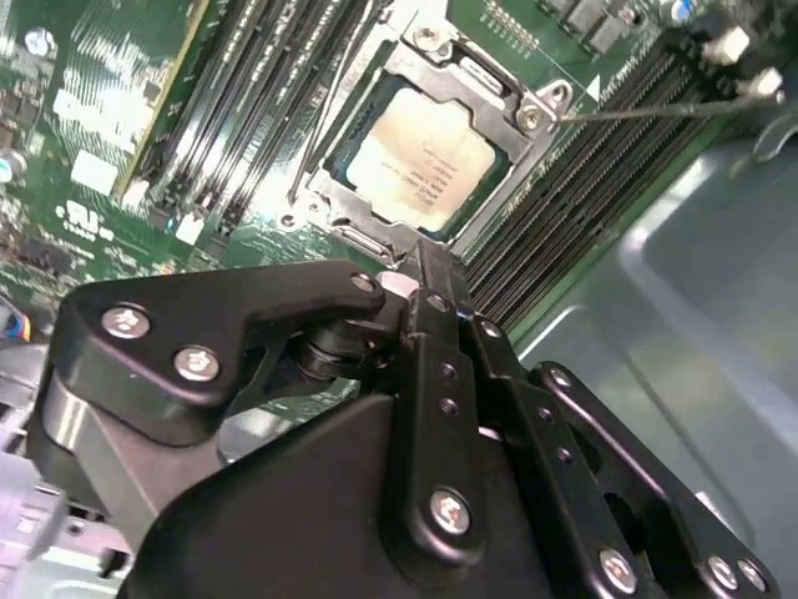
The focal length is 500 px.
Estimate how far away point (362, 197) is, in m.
0.183
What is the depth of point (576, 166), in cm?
18.9
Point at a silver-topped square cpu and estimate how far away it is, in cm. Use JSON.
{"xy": [417, 156], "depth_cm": 17.5}
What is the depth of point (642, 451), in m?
0.104
